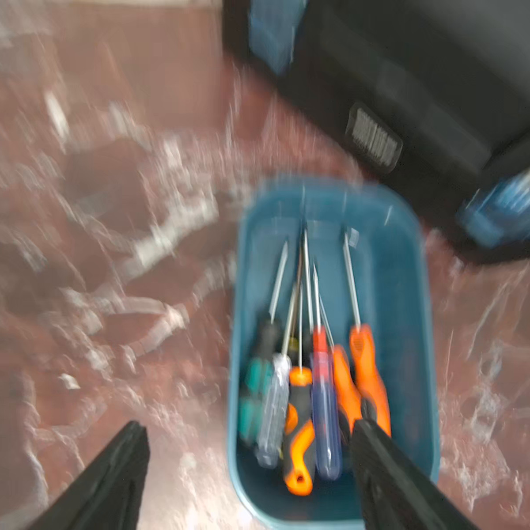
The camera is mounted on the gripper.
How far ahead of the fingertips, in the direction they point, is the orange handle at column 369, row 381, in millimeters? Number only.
135
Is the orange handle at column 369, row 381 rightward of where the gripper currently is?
yes
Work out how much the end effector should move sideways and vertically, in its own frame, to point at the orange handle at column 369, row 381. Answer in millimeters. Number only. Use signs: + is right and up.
111, -126
